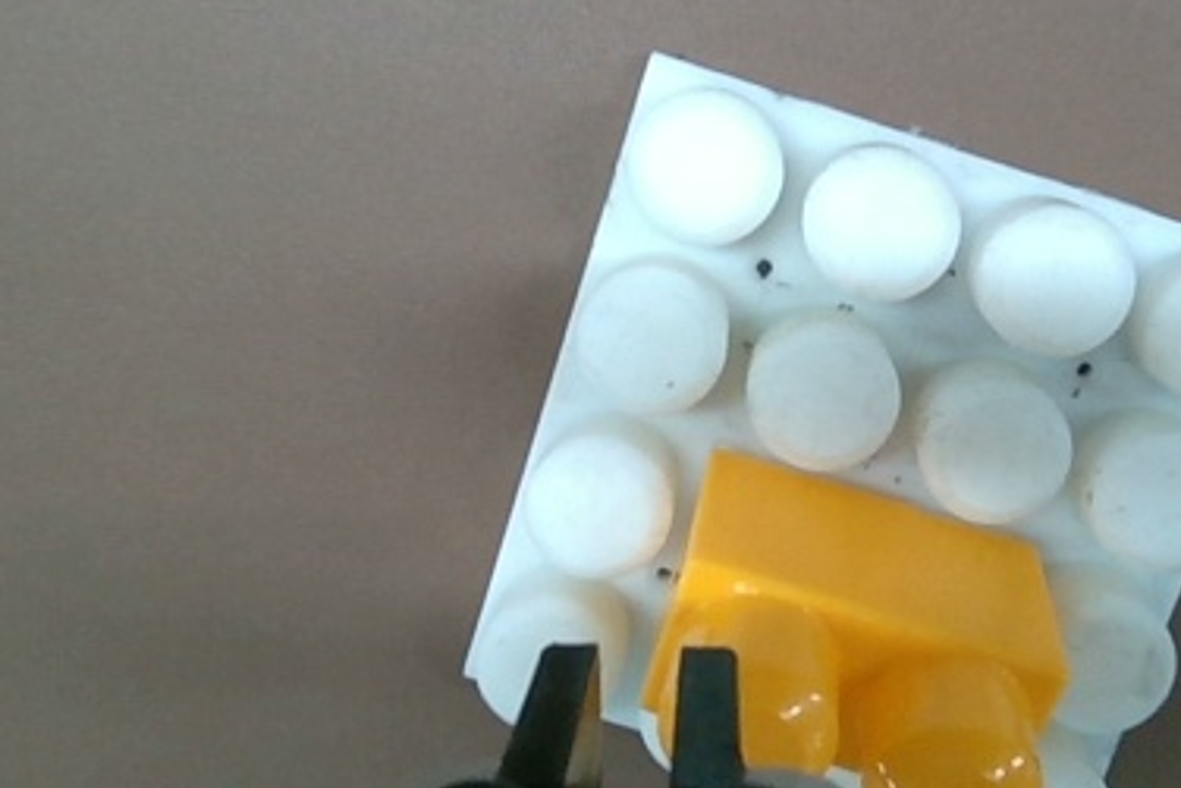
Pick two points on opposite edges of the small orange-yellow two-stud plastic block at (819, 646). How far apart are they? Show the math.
Actual span: about 6.2 cm
Edges: (671, 603), (1051, 713)
Apparent span = sqrt((1051 - 671)^2 + (713 - 603)^2) = 396 px
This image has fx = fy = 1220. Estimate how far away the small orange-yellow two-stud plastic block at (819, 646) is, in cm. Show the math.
Depth = focal length * actual span / apparent span = 1220 * 6.2 / 396 = 19.1 cm
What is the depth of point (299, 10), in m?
0.227
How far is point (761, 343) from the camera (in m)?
0.215
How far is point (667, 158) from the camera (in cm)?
20.7
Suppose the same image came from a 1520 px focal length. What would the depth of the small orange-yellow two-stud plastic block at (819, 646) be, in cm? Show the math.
Depth = focal length * actual span / apparent span = 1520 * 6.2 / 396 = 23.8 cm
